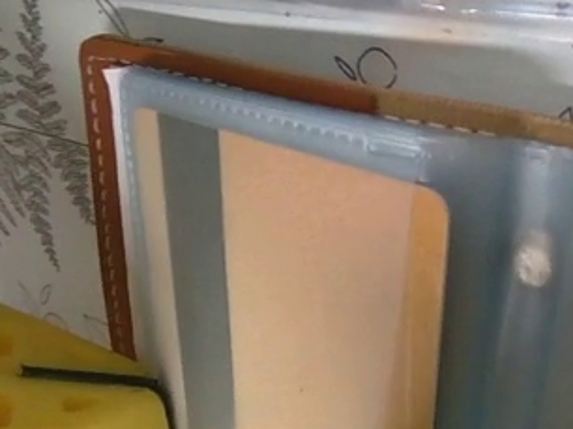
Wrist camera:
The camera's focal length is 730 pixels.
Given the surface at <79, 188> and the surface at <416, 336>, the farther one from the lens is the surface at <79, 188>.
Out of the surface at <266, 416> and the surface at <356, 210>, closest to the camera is the surface at <356, 210>.
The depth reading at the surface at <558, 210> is 74 millimetres.
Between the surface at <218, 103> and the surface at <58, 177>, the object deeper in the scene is the surface at <58, 177>.
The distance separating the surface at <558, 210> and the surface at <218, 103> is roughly 46 millimetres.
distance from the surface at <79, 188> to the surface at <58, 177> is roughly 6 millimetres
